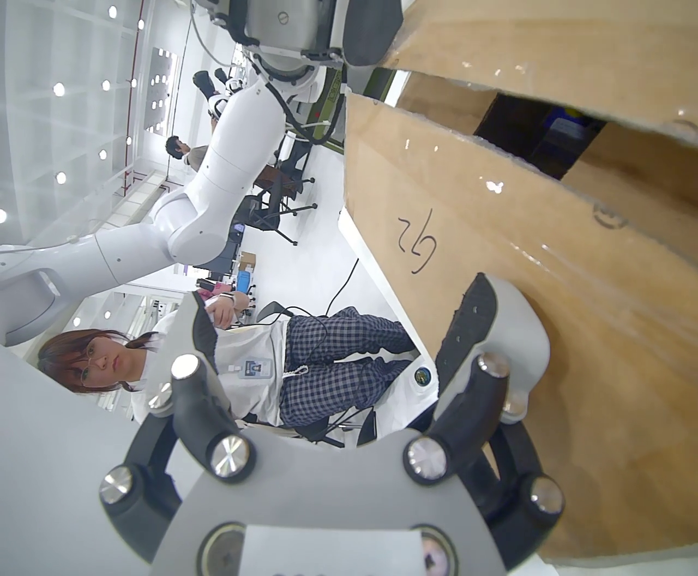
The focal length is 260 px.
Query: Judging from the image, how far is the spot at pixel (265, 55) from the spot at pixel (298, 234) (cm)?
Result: 263.6cm
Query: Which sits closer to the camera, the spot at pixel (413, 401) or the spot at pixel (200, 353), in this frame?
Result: the spot at pixel (200, 353)
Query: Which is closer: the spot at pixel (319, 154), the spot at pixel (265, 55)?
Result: the spot at pixel (265, 55)
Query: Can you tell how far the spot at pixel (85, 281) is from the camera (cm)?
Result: 36.7cm
